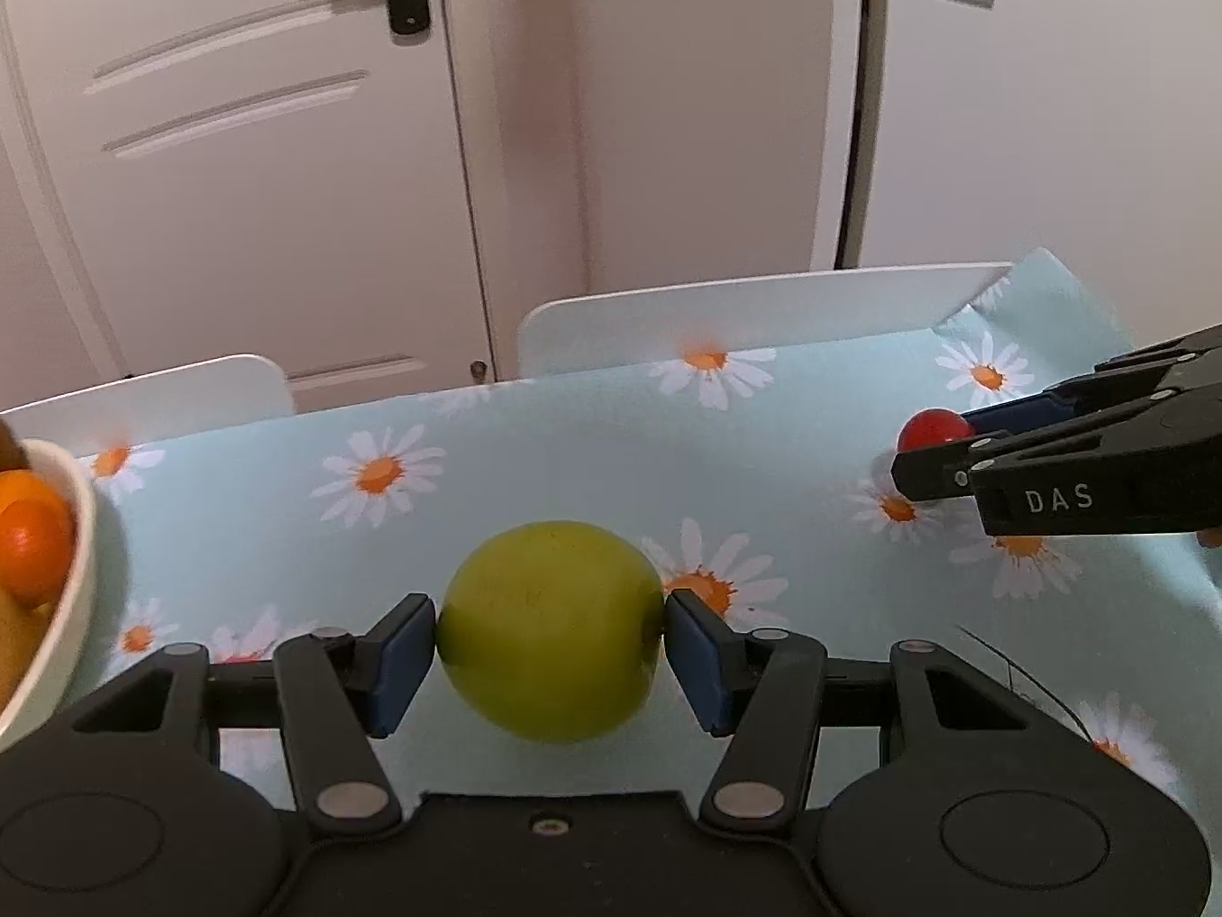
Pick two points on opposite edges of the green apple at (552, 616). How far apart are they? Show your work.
True span ≈ 5.0 cm
Endpoints: (527, 740), (572, 522)
Apparent span = sqrt((572 - 527)^2 + (740 - 522)^2) = 223 px
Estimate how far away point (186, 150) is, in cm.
93.8
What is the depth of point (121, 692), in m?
0.078
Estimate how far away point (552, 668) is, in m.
0.131
